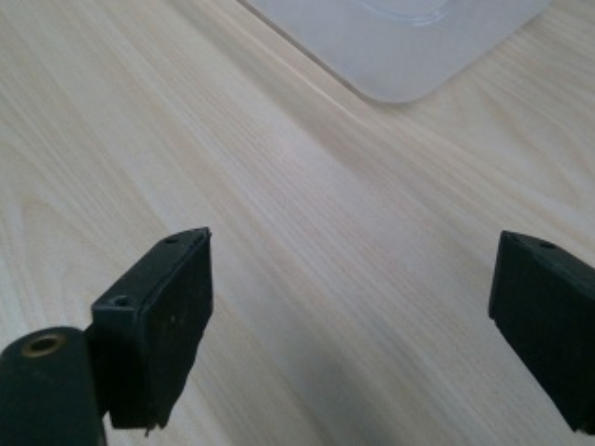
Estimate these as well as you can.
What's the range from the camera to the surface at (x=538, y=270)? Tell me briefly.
Seen from the camera, the surface at (x=538, y=270) lies at a depth of 0.079 m.
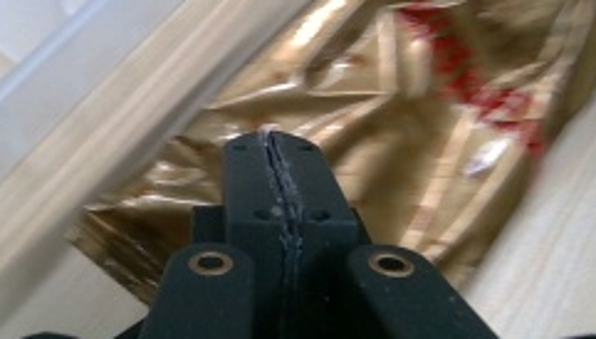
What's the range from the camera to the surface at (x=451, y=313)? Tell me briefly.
Seen from the camera, the surface at (x=451, y=313) lies at a depth of 0.064 m.
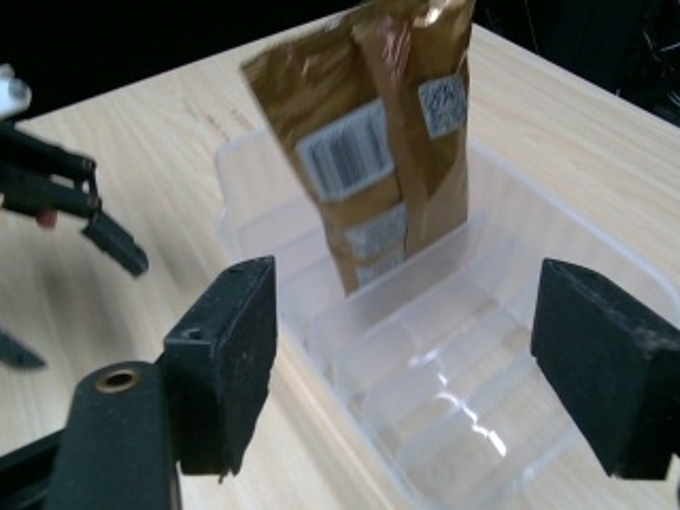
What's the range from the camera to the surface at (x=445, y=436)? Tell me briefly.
Seen from the camera, the surface at (x=445, y=436) lies at a depth of 0.236 m.
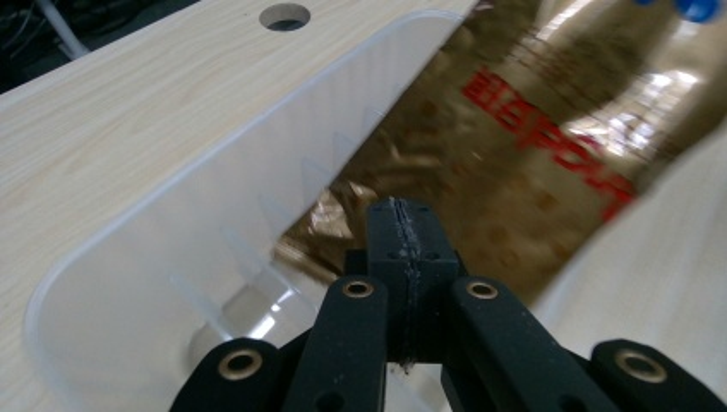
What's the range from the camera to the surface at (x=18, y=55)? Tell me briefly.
Seen from the camera, the surface at (x=18, y=55) lies at a depth of 1.141 m.
